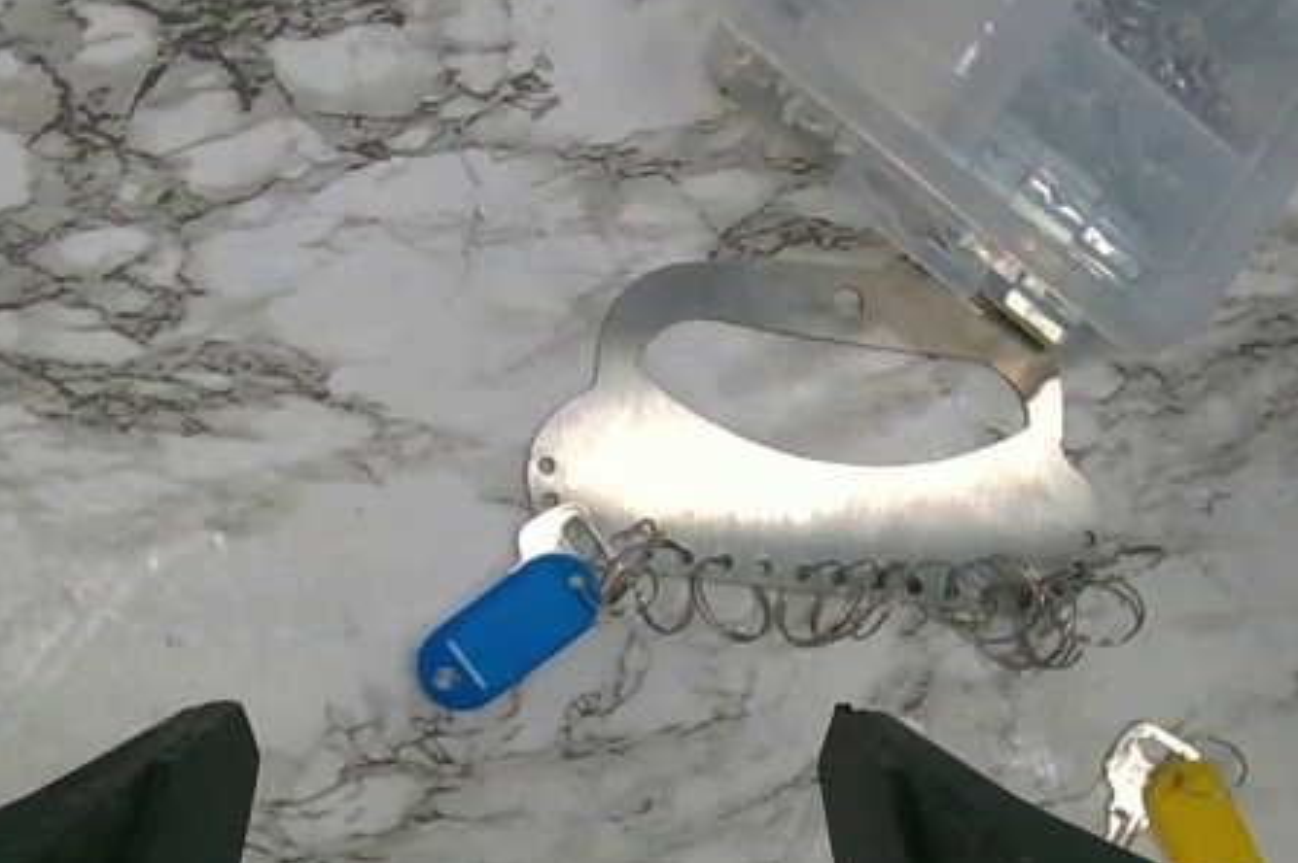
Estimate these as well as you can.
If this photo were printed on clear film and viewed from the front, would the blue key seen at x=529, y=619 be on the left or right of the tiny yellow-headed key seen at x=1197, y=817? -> Left.
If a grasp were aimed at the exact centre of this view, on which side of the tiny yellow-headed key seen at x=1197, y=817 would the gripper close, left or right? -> Left.
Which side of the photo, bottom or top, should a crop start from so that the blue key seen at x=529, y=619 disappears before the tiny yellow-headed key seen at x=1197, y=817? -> Top.
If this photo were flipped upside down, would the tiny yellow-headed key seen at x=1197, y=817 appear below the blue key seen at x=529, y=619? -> No.
